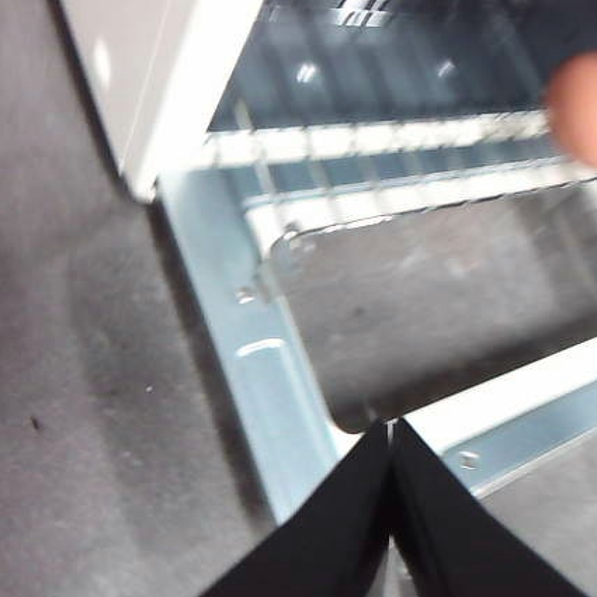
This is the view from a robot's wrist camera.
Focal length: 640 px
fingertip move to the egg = 10 centimeters to the right, 4 centimeters up, 23 centimeters forward.
